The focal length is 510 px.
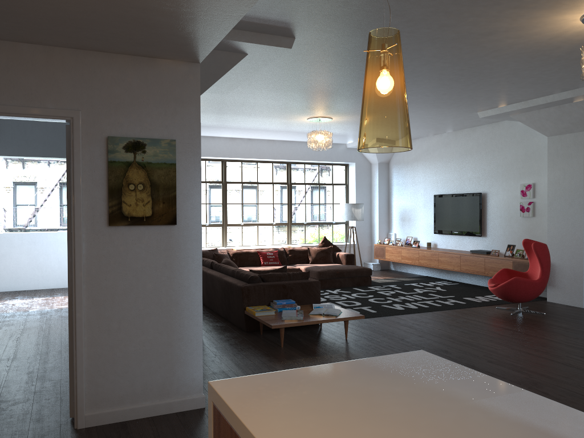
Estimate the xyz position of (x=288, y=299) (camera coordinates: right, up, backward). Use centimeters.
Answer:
(-4, -97, -613)

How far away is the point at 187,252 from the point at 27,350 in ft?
9.14

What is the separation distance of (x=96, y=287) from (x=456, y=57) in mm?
4090

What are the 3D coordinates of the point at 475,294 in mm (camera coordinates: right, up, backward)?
(3067, -1264, -8459)

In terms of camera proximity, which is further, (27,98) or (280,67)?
(280,67)

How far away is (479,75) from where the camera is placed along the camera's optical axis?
19.3 ft

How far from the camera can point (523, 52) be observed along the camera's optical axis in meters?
5.02

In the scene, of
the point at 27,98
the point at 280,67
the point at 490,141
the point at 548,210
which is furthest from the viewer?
the point at 490,141

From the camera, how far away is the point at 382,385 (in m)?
1.66

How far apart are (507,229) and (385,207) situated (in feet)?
11.8

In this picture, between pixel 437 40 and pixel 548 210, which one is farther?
pixel 548 210

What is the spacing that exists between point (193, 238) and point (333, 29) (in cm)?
220

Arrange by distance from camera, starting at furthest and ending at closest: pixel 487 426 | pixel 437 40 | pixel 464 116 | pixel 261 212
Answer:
pixel 261 212
pixel 464 116
pixel 437 40
pixel 487 426

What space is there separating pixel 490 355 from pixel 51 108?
14.4 ft

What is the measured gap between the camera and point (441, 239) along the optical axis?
10449 mm

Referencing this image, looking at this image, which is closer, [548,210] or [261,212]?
[548,210]

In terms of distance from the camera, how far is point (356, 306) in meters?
7.47

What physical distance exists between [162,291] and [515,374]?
308 cm

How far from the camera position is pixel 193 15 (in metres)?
2.76

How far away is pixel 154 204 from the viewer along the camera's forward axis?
11.5ft

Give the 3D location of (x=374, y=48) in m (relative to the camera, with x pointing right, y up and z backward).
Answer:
(0.22, 0.45, -1.34)

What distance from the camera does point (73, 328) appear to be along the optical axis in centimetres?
333

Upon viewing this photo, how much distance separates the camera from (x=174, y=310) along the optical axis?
360 cm
